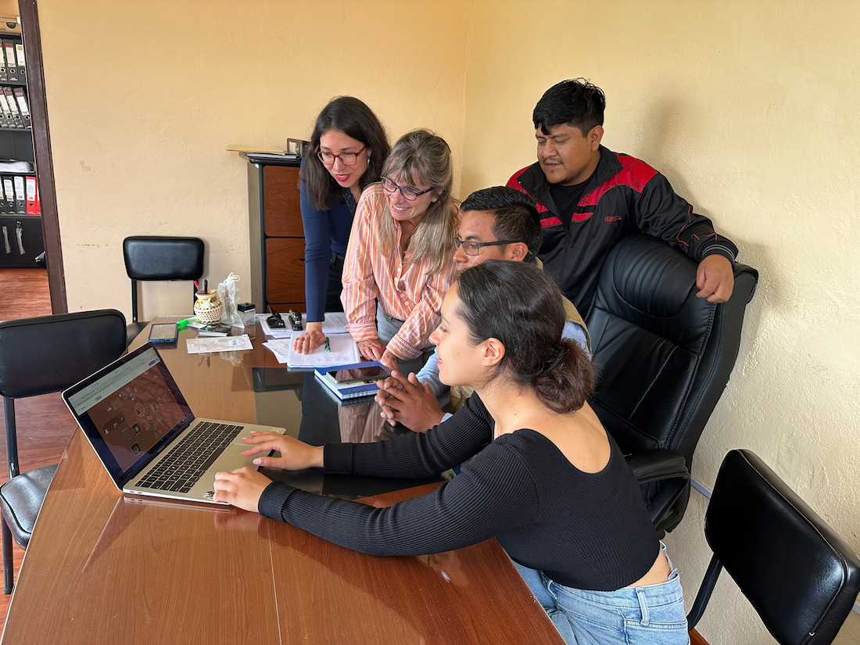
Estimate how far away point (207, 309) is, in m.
1.986
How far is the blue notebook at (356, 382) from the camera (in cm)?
156.7
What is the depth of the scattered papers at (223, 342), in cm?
184.2
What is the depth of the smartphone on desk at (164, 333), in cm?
189.6
